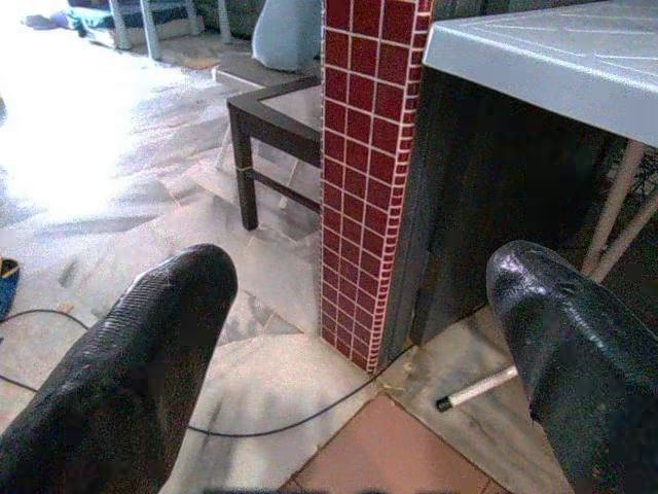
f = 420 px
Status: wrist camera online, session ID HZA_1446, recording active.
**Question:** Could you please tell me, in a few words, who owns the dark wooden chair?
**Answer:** Can't tell from the photo.

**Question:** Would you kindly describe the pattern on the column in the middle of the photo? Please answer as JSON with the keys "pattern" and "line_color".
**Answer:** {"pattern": "grid of small tiles", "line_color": "white"}

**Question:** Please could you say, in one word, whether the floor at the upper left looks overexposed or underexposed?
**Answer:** Overexposed

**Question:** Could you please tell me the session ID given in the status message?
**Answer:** The session ID is HZA_1446.

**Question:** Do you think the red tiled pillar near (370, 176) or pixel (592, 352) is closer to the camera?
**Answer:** pixel (592, 352)

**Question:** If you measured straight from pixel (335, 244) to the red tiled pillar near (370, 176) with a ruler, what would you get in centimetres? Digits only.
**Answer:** 18.6

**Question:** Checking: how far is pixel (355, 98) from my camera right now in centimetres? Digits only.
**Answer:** 58.5

